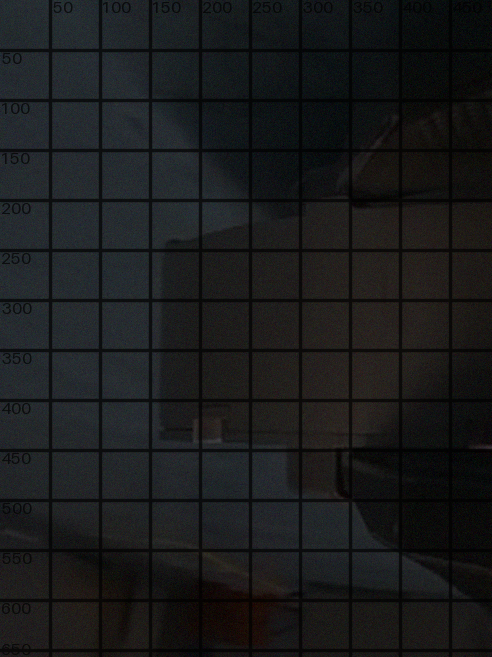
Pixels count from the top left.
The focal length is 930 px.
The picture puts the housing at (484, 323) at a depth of 4 in.
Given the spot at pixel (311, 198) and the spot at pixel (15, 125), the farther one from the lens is the spot at pixel (15, 125).
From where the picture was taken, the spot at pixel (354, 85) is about 5 in away.
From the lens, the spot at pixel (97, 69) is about 6 in away.
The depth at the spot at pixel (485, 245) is 4 in.
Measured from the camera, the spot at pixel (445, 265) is 4 in away.
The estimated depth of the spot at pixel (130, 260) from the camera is 8 in.
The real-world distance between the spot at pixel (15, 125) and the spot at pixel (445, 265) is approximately 4 in.
